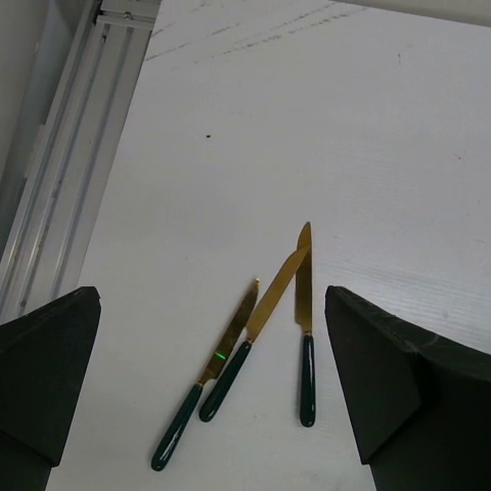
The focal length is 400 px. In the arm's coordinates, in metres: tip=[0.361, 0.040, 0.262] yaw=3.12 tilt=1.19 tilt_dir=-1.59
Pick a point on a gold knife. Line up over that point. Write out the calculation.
Gold knife: at (166, 447)
Spot straight below the gripper: (218, 342)
Error right in the image ≈ -0.047 m
Error up in the image ≈ -0.092 m
Image right, in the arm's axes = (cos(yaw), sin(yaw)) = (cos(3.12), sin(3.12)) = (-1.000, 0.022)
Image up, in the arm's axes = (-sin(yaw), cos(yaw)) = (-0.022, -1.000)
Move = error right × image right + error up × image up = -0.047 × (-1.000, 0.022) + (-0.092) × (-0.022, -1.000) = (0.049, 0.091) m
New position = tip + move = (0.361, 0.040) + (0.049, 0.091) = (0.410, 0.131) m
Length of the move = √(0.049² + 0.091²) = 0.103 m
Already lined up (within 0.02 m)? 0.103 ≥ 0.02, so no
